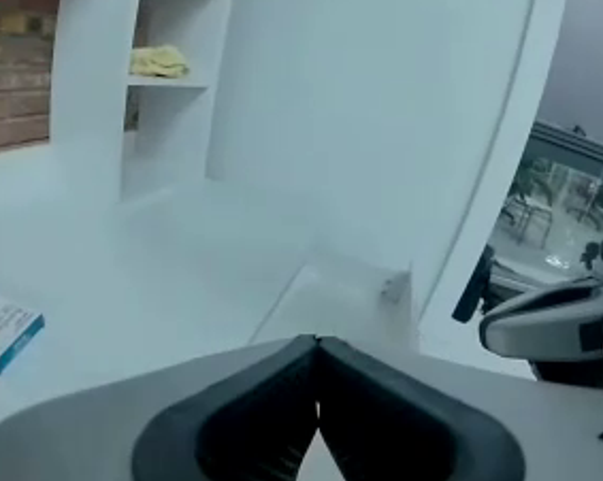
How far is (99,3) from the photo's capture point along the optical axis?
16.38 inches

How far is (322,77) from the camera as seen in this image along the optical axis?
88.8cm

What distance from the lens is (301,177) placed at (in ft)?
3.415

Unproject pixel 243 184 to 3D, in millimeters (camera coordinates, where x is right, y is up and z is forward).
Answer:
(-206, 198, 1123)

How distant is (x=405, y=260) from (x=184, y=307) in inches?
32.17

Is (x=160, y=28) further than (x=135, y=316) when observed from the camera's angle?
Yes

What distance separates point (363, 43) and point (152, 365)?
92.0 cm

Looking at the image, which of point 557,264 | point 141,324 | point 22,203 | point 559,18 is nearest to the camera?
point 141,324

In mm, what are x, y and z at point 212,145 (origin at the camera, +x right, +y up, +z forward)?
(-328, 338, 1112)

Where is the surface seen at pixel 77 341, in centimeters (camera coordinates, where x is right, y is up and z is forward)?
(-25.2, -12.3, 32.9)

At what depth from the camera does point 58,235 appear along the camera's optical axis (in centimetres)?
46.7

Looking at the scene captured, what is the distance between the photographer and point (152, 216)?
603 mm

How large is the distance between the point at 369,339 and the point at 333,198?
0.529 m

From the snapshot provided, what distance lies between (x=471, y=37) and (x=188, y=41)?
77.5 cm

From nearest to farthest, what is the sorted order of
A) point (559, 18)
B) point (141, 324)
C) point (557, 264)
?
point (141, 324) → point (559, 18) → point (557, 264)

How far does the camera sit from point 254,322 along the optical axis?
17.26 inches

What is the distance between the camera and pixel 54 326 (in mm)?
332

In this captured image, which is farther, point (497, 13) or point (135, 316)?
point (497, 13)

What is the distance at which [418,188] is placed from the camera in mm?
954

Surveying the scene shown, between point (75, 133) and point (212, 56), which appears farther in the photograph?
point (212, 56)

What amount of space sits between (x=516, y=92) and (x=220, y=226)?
88.1 cm

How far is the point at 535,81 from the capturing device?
72.3 cm

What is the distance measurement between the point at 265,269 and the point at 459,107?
72.6 cm
